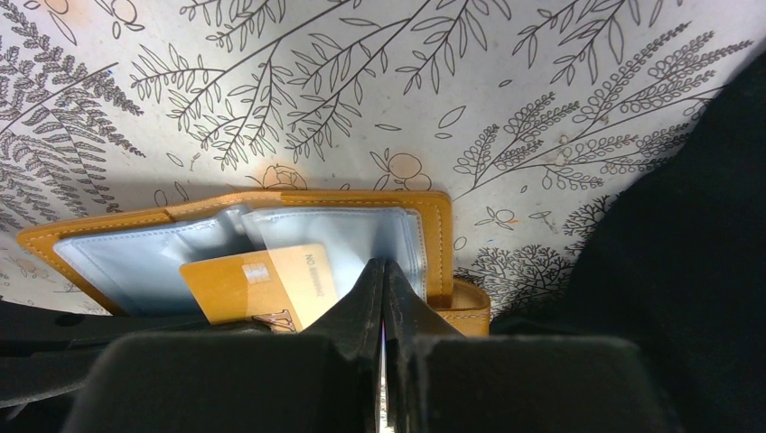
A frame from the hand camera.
The object referred to as the gold credit card at (269,286) is roughly 5.4 cm long.
The depth of the gold credit card at (269,286) is 15.4 cm.
